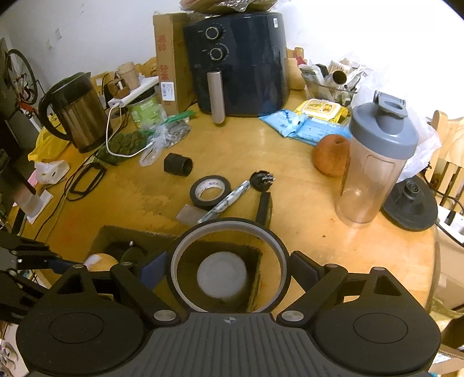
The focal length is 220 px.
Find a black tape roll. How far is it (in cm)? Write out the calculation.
Location: (211, 181)
Endpoints: (193, 204), (224, 178)
Span in pixels = √((224 - 193)² + (204 - 178)²) = 40 px
Real span ≈ 7.4 cm
Depth = focal length × real span / span in pixels = 220 × 7.4 / 40 = 40.7 cm
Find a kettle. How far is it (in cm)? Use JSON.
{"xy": [73, 98], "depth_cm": 49.7}
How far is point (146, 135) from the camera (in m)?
0.536
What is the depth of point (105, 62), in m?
0.978
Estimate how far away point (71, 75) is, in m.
1.124
